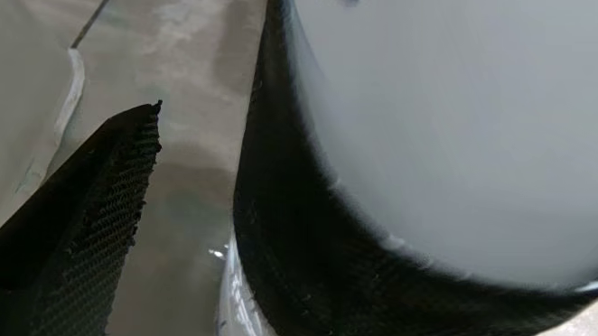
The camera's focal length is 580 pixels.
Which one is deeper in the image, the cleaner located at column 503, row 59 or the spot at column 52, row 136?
spot at column 52, row 136
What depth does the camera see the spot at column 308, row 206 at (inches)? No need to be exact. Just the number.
3
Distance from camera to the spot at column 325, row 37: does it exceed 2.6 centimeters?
yes
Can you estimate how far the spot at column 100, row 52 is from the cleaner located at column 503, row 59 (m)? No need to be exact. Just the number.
0.28
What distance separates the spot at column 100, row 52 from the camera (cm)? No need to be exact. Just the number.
30
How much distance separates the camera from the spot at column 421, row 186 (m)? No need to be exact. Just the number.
0.06
